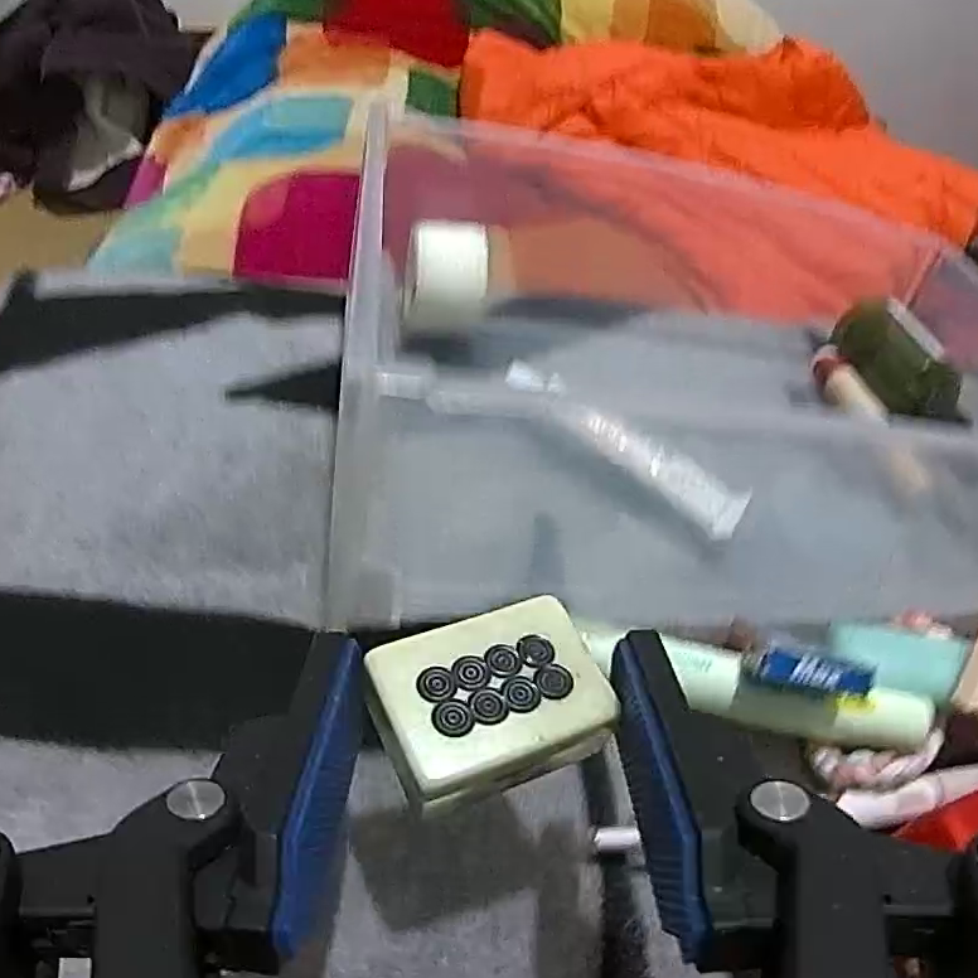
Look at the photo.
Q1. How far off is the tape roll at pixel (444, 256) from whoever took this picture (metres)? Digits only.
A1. 0.254

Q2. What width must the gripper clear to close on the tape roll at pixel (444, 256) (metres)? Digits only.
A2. 0.028

